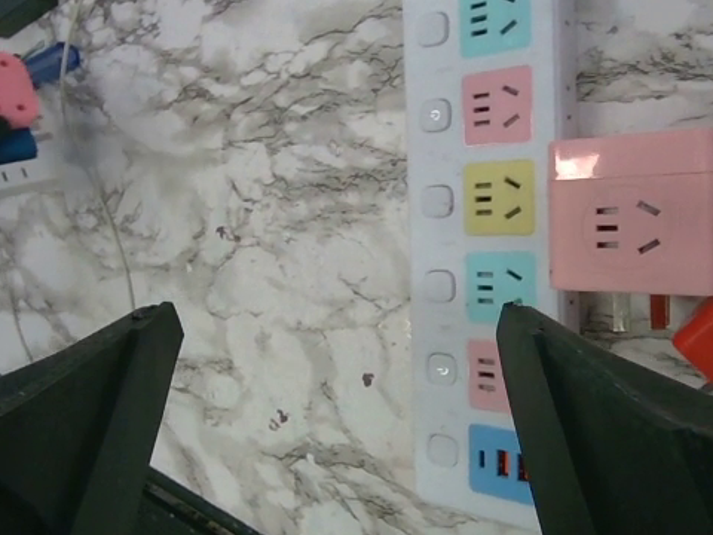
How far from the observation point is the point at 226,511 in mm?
444

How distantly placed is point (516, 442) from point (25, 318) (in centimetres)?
52.3

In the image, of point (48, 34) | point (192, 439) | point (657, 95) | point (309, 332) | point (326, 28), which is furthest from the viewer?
point (48, 34)

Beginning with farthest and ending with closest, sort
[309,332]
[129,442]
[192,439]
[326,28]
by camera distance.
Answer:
[192,439], [309,332], [326,28], [129,442]

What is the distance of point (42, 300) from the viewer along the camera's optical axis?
57.4 cm

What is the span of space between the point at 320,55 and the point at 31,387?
0.999 ft

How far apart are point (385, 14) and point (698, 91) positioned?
170 mm

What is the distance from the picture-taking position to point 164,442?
480mm

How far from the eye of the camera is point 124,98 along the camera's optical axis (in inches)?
18.55

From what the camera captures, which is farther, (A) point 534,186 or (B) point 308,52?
(B) point 308,52

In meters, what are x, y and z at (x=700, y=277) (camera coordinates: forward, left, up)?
(0.200, -0.119, -0.003)

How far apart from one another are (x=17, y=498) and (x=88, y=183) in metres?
0.48

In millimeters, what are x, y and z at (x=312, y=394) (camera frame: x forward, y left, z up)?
(384, 29, -83)

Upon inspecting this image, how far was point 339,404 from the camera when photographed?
372 mm

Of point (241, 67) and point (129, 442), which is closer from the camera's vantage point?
point (129, 442)

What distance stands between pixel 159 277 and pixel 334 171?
0.19 metres

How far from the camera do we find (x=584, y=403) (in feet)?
0.30

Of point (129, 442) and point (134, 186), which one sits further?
point (134, 186)

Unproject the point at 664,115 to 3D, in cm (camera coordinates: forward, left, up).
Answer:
(25.3, -13.6, 6.7)

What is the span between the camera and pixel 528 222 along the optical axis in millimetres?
261

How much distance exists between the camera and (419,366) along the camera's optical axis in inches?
11.87

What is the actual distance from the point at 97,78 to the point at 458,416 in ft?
1.35

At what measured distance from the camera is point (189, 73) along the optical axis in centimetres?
42.4
